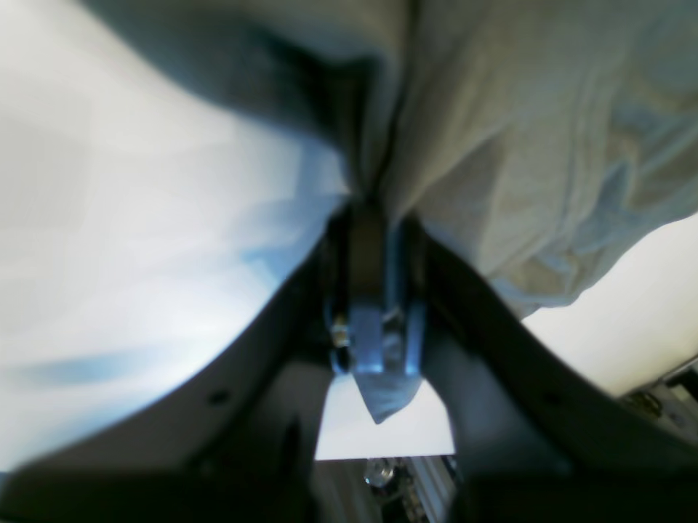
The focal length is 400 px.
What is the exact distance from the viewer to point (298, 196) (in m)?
0.111

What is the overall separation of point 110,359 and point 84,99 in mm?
93

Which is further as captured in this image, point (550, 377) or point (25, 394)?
point (25, 394)

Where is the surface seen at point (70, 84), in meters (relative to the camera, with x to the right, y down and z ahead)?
(-0.052, -0.033, 0.079)

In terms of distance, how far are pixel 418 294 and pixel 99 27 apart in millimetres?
79

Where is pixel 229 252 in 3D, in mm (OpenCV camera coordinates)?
(-36, -3, 126)

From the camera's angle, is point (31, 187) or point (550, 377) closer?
point (550, 377)

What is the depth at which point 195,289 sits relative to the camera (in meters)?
0.133

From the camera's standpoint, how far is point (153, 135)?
9.0 cm

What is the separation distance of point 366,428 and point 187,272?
0.830 ft

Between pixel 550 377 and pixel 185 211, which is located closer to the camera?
pixel 550 377

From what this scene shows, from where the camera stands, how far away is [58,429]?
0.160 meters

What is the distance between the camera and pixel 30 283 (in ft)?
0.354

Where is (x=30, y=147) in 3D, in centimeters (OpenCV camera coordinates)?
(-6.3, -2.3, 8.4)

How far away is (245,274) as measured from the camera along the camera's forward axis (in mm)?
136

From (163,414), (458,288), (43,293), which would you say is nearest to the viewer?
(163,414)

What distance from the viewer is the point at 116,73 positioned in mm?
80

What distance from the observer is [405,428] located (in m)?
0.384

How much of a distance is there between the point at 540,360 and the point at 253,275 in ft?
0.323

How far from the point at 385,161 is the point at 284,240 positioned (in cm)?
4.1

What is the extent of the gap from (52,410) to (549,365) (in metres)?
0.167

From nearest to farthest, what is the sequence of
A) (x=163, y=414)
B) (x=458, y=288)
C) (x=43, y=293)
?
(x=163, y=414) < (x=458, y=288) < (x=43, y=293)

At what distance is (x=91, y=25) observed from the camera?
7.5 cm
